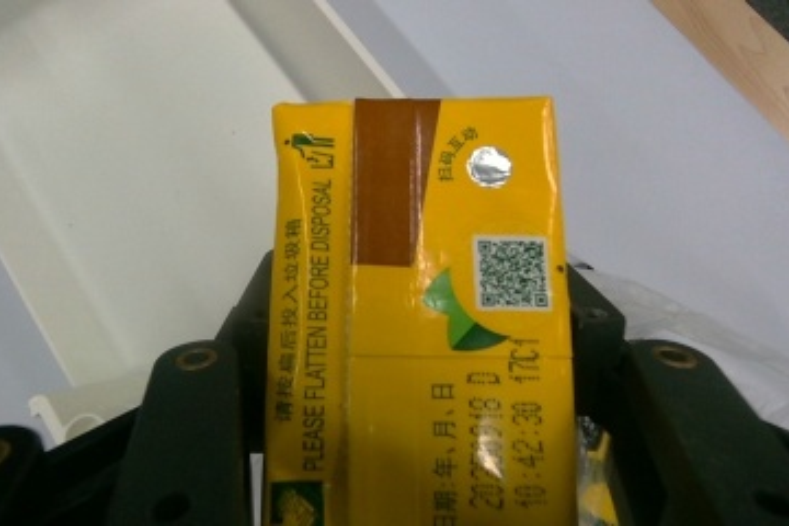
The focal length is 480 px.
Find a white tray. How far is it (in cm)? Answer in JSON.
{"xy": [95, 101], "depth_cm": 29.6}
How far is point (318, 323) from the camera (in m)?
0.074
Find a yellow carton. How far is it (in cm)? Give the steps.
Location: (421, 424)
Edge pixels: (272, 312), (568, 312)
Span in the image = 568 - 272 = 296 px
Real span ~ 4.5 cm
Distance from the camera = focal length * real span / span in the image = 480 * 4.5 / 296 = 7.3 cm
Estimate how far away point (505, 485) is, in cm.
6.7
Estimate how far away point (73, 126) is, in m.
0.293
